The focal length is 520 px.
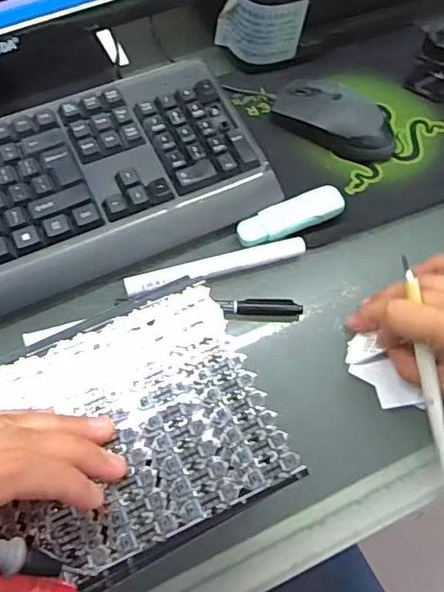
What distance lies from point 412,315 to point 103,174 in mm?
249

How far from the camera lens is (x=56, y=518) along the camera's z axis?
0.24 metres

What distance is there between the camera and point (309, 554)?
1.095 feet

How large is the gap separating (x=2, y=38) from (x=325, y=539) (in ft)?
1.44

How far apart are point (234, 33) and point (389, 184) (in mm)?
201

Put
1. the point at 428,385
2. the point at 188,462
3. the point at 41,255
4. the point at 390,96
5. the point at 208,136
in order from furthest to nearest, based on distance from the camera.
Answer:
the point at 390,96 > the point at 208,136 > the point at 41,255 > the point at 428,385 > the point at 188,462

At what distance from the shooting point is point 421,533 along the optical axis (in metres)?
1.03

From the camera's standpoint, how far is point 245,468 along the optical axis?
0.826 feet

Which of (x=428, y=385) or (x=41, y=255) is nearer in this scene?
(x=428, y=385)

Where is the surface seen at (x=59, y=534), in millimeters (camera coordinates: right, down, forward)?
(-75, 109, 234)

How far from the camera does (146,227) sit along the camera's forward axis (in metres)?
0.40

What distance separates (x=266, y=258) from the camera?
412 mm

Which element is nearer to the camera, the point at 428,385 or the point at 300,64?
the point at 428,385

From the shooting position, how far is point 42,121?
41.4 centimetres

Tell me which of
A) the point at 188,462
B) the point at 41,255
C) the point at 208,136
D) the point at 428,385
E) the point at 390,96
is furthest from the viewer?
the point at 390,96

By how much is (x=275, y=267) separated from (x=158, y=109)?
16.6 cm

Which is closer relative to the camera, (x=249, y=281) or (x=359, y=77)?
(x=249, y=281)

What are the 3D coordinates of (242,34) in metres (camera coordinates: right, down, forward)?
(0.018, -0.243, 0.478)

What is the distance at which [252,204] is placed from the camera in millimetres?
427

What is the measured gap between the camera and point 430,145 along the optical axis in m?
0.49

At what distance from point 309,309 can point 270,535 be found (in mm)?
162

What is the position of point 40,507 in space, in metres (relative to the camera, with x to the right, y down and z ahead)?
(-0.086, 0.099, 0.240)

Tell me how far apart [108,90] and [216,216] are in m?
0.15
